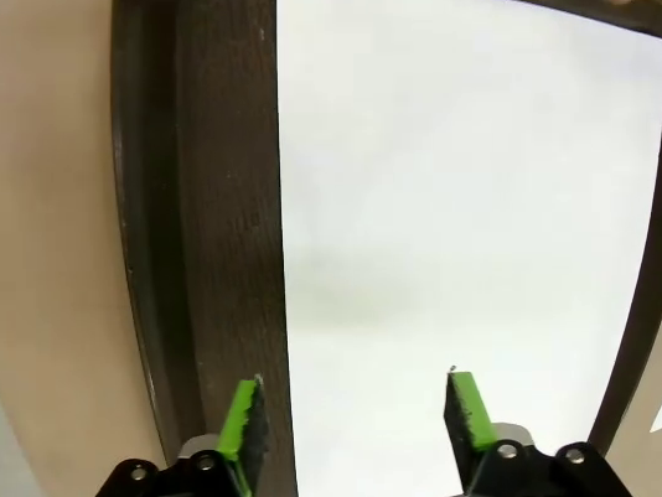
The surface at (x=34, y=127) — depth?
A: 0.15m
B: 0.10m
A: 0.15m
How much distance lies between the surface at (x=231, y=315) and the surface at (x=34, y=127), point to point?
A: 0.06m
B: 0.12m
B: 0.12m
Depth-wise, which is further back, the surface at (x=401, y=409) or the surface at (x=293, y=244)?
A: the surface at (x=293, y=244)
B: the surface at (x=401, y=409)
B: the surface at (x=401, y=409)
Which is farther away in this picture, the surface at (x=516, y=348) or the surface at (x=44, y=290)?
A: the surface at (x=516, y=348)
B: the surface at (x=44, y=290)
A: the surface at (x=516, y=348)
